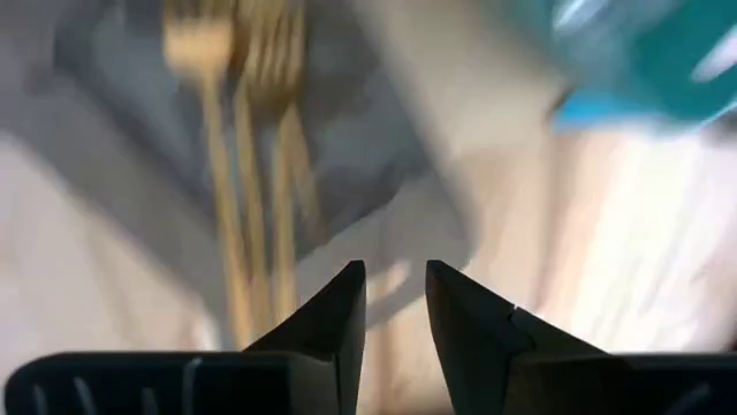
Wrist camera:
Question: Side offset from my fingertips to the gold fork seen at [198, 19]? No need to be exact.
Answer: 3 inches left

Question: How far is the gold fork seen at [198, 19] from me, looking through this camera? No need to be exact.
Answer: 6 inches

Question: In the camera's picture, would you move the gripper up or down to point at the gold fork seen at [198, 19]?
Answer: Up

